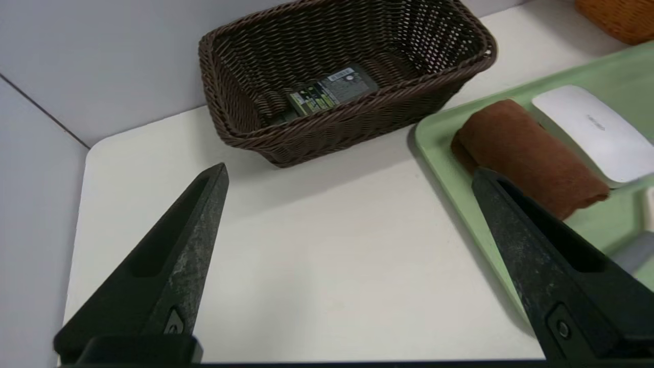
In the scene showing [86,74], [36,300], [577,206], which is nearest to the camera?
[577,206]

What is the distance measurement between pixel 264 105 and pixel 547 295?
42.0cm

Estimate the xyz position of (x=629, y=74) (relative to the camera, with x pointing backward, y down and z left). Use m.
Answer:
(-0.402, -0.132, -0.375)

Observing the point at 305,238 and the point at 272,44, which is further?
the point at 272,44

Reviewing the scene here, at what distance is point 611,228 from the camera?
0.311 m

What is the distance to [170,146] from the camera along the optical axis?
45.8cm

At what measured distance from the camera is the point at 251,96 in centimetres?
45.6

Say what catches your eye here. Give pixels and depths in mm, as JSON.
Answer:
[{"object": "black pump bottle", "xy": [327, 92], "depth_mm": 399}]

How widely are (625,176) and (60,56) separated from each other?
62.3 centimetres

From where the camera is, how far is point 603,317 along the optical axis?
64 mm

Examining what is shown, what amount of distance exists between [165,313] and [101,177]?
18.31 inches

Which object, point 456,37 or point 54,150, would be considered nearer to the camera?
point 456,37

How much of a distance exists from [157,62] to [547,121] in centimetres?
47.6

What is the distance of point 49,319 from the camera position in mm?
331

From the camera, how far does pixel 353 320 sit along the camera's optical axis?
0.999 ft

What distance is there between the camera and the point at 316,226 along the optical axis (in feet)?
1.183

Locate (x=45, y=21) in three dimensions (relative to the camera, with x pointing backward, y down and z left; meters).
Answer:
(-0.355, -0.174, 0.302)

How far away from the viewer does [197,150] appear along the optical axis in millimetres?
447
